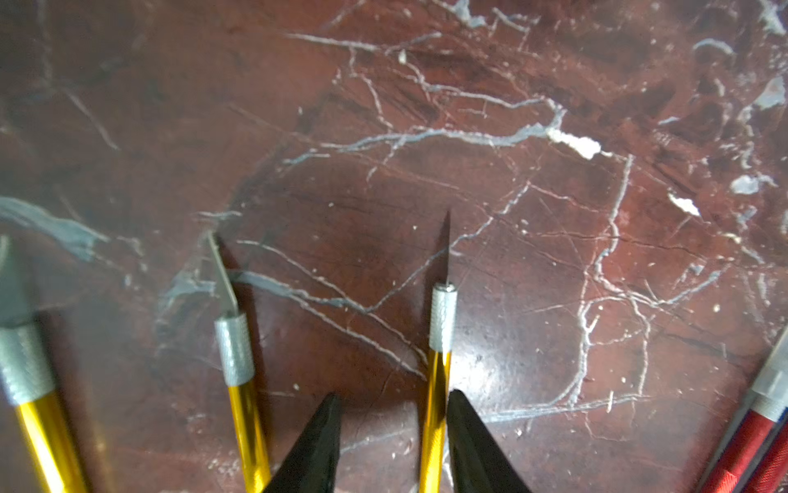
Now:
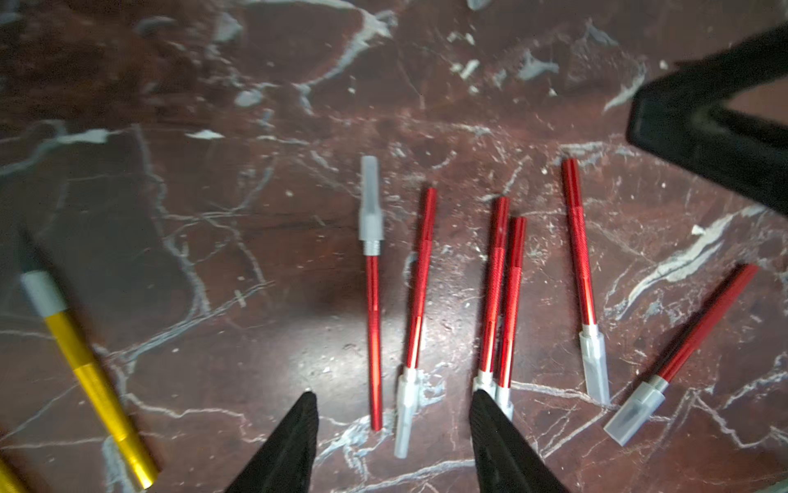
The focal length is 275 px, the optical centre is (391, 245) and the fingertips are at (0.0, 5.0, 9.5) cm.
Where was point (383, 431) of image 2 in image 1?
out of view
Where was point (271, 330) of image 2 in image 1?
[616, 448]
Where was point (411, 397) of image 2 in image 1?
out of view
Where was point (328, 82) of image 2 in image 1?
out of view
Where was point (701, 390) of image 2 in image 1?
out of view
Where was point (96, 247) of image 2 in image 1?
[513, 280]
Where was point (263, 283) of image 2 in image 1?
[639, 394]
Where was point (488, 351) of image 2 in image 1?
out of view
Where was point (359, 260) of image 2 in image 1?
[730, 407]
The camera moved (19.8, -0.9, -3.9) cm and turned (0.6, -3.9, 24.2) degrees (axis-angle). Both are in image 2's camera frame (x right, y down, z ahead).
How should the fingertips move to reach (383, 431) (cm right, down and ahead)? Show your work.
Same point in image 1: out of view, so can't triangulate
Estimated depth ≈ 16.4 cm
Right of the camera ≈ -0.5 cm
Down from the camera ≈ 10.3 cm
Offset = (right, down, depth) - fingertips = (-0.5, 10.3, 16.4) - (0.0, 5.0, 9.5) = (-0.5, 5.3, 6.9) cm
Between the fingers? no
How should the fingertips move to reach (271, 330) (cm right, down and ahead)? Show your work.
Same point in image 1: (616, 448)
Lens distortion: small
Corrected for the turn = (616, 448) rotated by (-0.6, 3.9, -24.2) degrees = (722, 344)
Shift in x = 722 - 271 = 451 px
Pixels from centre = 722 - 391 = 331 px
Depth = (focal length × move right - pixels from centre × move ahead) / shift = (275 × 19.8 - 331 × (-3.9)) / 451 = (5445 - (-1290.9)) / 451 = 6735.9 / 451 = 14.9 cm
Right of the camera ≈ -6.5 cm
Down from the camera ≈ 4.3 cm
Offset = (right, down, depth) - fingertips = (-6.5, 4.3, 14.9) - (0.0, 5.0, 9.5) = (-6.5, -0.7, 5.4) cm
Between the fingers? no
